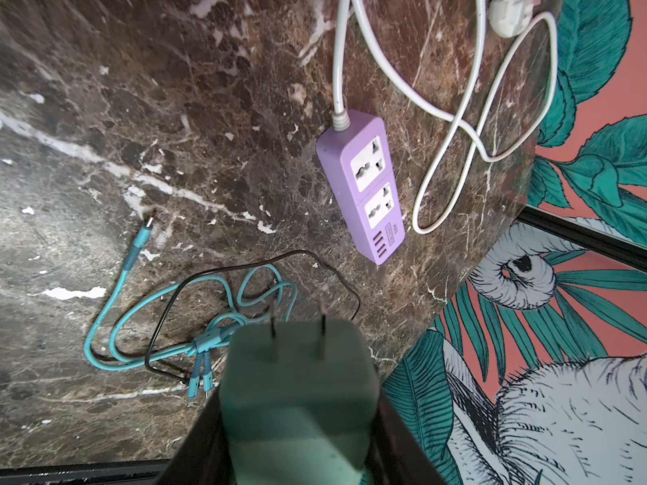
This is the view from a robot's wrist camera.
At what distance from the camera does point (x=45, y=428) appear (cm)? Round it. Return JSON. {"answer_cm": 18}
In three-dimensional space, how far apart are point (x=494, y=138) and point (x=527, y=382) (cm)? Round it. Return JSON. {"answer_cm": 49}
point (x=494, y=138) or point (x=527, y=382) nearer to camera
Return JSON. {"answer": "point (x=494, y=138)"}
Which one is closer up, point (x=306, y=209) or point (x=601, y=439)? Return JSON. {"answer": "point (x=306, y=209)"}
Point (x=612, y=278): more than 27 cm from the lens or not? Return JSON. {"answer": true}
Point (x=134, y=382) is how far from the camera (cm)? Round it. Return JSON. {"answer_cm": 22}
